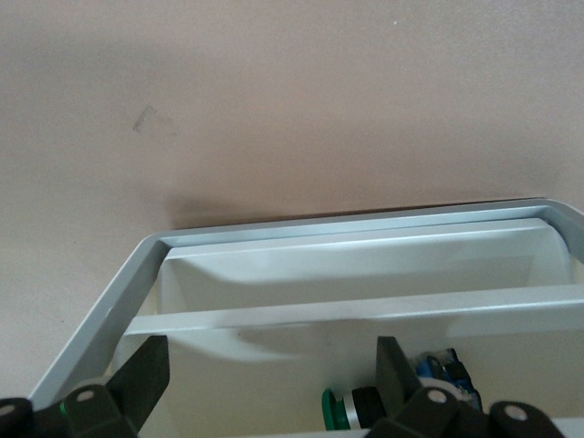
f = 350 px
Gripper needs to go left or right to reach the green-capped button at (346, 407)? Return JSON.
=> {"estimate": "right"}
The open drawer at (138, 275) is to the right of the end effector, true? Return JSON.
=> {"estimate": false}
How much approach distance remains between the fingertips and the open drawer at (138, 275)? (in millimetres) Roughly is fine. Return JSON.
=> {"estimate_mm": 47}
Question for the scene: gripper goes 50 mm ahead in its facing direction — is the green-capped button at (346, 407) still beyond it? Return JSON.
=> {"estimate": false}
